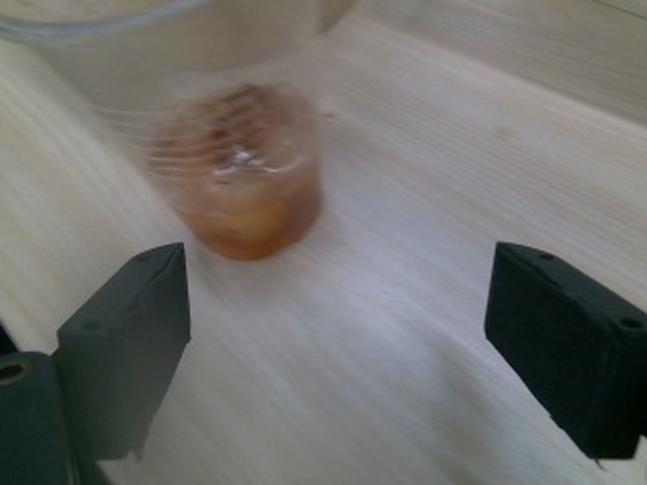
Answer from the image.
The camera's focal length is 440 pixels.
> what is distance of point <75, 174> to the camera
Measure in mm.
180 mm
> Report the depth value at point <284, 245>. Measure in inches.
6.0 in
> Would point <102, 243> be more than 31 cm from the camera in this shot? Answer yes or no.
No
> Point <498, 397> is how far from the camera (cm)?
12.5 cm
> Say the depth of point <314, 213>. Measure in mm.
157 mm
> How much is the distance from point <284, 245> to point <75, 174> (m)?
0.100 m
